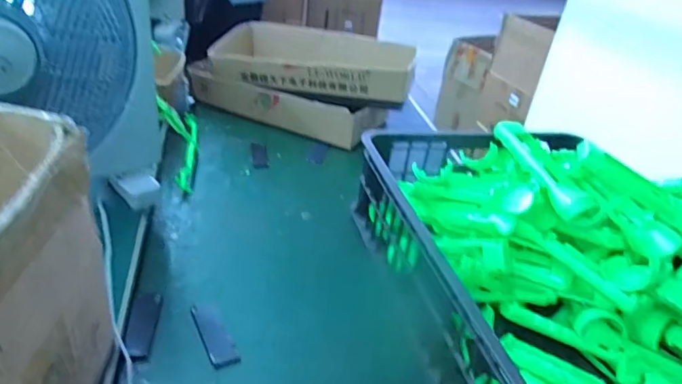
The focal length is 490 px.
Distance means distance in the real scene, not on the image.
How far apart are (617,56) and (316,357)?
146.7 cm

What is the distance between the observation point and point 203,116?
112.2cm

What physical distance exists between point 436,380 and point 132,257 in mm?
399

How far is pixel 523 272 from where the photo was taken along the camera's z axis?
0.607 meters

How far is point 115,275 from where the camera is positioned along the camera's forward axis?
1.985 ft

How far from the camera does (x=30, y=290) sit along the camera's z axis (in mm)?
293

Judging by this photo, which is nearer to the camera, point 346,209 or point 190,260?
point 190,260

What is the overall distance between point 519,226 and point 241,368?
358 mm

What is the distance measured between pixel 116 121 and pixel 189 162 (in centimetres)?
19.6

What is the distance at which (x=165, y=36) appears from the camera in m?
1.433

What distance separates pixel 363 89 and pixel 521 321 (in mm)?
601

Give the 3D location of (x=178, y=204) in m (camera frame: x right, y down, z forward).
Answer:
(-0.266, 0.021, 0.804)

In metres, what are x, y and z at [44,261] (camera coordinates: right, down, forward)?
(-0.188, 0.044, 0.310)

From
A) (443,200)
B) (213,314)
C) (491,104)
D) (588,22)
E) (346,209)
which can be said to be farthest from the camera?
(491,104)

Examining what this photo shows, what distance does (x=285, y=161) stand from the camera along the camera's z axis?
38.03 inches

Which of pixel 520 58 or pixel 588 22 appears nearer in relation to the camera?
pixel 588 22

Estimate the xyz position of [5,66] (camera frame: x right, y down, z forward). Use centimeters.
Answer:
(-36.4, -13.7, 53.3)

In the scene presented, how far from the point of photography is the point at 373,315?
609mm

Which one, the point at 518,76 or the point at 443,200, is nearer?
the point at 443,200

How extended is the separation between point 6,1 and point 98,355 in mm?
382

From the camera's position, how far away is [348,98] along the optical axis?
3.415ft

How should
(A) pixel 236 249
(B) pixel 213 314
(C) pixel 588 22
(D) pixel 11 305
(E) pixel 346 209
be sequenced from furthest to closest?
(C) pixel 588 22
(E) pixel 346 209
(A) pixel 236 249
(B) pixel 213 314
(D) pixel 11 305

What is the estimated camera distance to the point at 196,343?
55.7 cm
